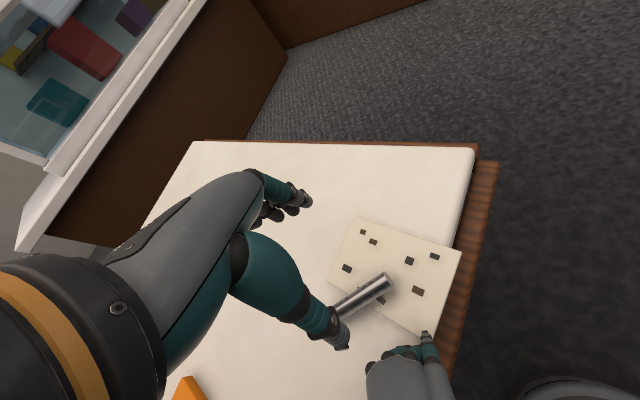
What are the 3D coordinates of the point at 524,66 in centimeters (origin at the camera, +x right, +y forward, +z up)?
(113.1, 124.4, 73.8)

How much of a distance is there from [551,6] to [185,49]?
2.614m

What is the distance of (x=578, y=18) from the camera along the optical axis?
119.9 centimetres

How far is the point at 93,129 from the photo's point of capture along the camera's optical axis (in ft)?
5.399

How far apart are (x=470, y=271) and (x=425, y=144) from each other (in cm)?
25.3

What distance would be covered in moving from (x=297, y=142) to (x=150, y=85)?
1895 mm

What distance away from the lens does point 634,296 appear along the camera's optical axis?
742 millimetres

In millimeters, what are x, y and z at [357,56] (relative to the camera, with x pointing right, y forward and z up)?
(349, 2096, 1336)

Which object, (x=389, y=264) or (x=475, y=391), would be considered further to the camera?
(x=475, y=391)

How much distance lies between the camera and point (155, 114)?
1.887 metres

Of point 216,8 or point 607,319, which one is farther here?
point 216,8

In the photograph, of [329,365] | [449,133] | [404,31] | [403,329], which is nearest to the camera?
[403,329]

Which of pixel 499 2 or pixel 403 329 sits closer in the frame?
pixel 403 329

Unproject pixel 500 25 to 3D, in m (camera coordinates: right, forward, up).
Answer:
(1.148, 1.431, 1.110)

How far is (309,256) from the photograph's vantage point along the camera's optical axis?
1.471ft

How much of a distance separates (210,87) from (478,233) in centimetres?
252.2

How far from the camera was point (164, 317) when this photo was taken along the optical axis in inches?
2.44

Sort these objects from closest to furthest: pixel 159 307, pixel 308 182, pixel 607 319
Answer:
pixel 159 307 < pixel 308 182 < pixel 607 319

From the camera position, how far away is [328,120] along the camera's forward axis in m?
1.934

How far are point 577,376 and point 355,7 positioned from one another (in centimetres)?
282.6

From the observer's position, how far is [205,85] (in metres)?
2.143

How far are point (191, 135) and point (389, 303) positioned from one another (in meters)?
2.349

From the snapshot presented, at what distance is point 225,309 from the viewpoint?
50.7 cm
